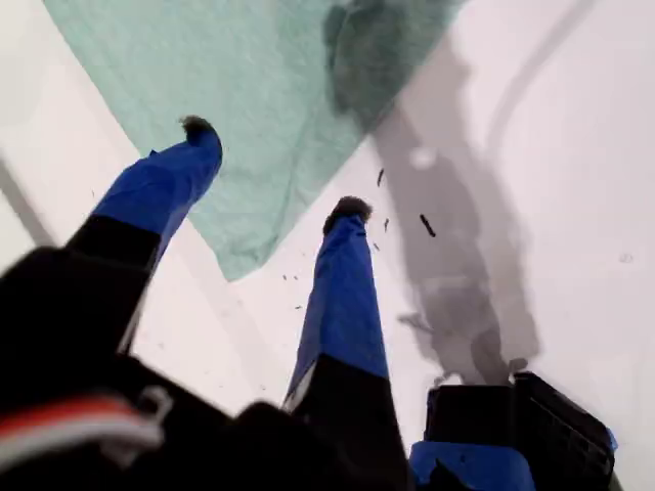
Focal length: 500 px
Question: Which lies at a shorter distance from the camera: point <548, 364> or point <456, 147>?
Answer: Point <456, 147>.

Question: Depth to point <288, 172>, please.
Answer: 0.318 metres.

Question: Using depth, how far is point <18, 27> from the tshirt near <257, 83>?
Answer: 0.181 metres.

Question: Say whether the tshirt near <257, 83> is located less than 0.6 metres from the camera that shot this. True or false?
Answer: True.

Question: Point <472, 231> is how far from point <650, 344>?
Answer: 0.117 metres.

